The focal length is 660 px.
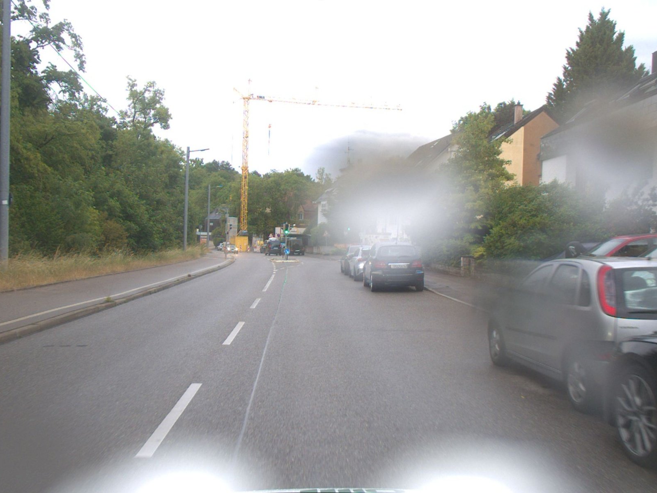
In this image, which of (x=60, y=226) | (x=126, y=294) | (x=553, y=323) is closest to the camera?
(x=553, y=323)

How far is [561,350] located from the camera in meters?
6.85

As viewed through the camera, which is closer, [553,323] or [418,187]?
[553,323]

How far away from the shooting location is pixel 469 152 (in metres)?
38.0

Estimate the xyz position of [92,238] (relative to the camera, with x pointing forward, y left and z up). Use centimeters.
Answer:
(3097, 1110, 38)

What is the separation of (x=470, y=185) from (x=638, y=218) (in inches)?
534

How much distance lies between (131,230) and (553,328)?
1297 inches

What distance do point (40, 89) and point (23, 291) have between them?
676 inches

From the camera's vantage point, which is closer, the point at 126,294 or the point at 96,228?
the point at 126,294

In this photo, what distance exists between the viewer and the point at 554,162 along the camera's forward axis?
3263 cm

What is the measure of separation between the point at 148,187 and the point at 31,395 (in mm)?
48726

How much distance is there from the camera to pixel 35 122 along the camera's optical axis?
4129 cm

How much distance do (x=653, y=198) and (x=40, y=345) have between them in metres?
20.5

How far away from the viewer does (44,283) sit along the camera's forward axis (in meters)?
20.0

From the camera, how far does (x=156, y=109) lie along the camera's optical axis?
77590 millimetres

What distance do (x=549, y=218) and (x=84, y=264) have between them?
17234 mm

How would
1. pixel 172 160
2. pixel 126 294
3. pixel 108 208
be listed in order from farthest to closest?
pixel 172 160, pixel 108 208, pixel 126 294

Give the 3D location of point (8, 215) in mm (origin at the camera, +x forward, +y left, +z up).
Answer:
(19595, 9548, 864)

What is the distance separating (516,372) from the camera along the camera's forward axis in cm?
837

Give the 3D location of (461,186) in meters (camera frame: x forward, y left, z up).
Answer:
(36.32, -7.26, 3.14)

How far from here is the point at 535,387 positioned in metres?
7.57

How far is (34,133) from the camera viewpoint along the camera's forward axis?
39856mm

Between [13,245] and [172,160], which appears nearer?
[13,245]
